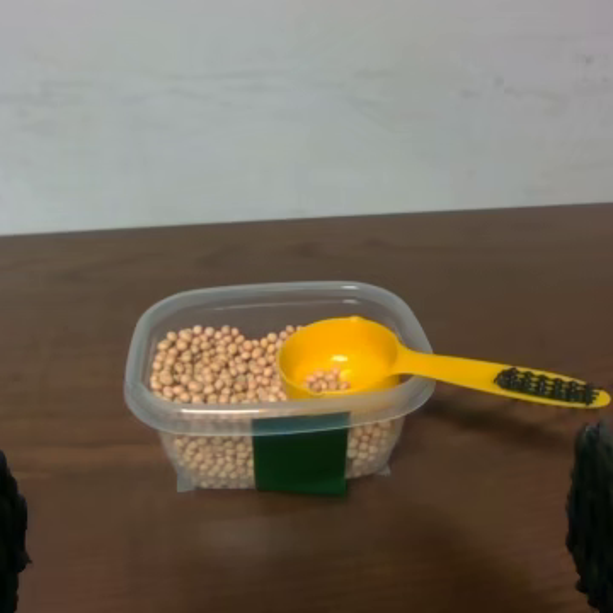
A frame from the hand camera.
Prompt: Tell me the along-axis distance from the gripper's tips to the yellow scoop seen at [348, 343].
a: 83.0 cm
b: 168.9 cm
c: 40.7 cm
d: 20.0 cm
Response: d

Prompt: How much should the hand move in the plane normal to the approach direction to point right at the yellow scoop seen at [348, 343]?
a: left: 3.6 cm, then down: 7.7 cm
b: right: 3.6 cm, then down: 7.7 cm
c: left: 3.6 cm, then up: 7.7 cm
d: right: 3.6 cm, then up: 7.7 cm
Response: b

